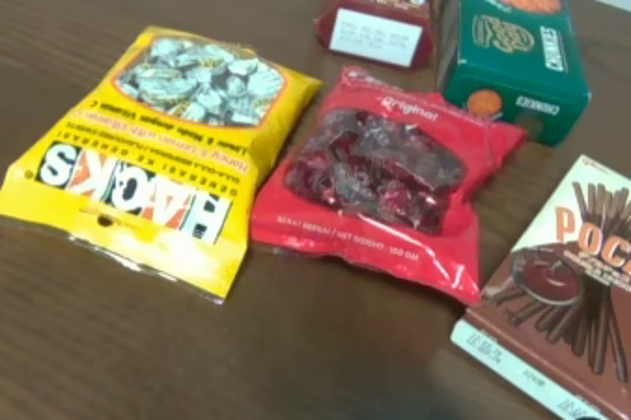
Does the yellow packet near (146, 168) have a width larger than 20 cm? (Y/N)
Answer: N
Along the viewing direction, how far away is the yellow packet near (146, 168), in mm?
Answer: 274 mm from the camera.
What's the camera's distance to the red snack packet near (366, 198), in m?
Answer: About 0.275 m from the camera.
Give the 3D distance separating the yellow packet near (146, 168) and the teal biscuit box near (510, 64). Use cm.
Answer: Around 21.9 cm, point to point.
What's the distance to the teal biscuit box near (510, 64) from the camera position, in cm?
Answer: 34.9 cm from the camera.
